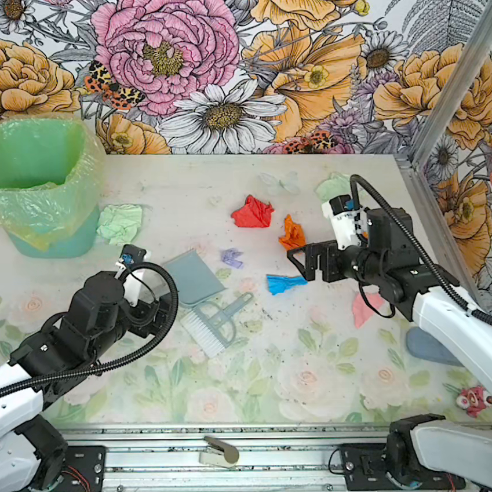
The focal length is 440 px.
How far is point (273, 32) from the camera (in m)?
0.99
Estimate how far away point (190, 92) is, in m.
1.10
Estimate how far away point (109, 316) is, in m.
0.59
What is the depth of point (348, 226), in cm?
76.7
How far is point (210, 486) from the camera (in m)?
0.74
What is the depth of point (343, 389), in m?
0.84
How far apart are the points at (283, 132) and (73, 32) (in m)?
0.60
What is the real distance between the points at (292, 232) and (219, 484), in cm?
53.5
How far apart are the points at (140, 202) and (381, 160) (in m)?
0.70
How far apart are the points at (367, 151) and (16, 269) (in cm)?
99.6
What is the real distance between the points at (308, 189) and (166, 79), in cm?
46.6
